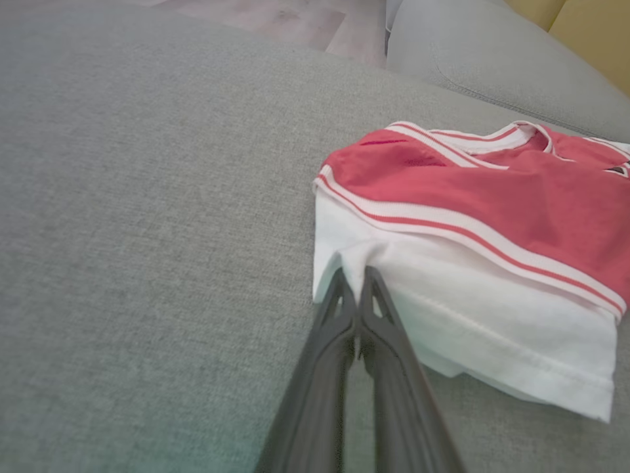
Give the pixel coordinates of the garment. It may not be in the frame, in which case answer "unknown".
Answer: (x=527, y=203)
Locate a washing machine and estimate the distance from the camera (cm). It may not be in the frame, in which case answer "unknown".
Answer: unknown
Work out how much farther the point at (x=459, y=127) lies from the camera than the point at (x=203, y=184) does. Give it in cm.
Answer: Approx. 9.0 cm.
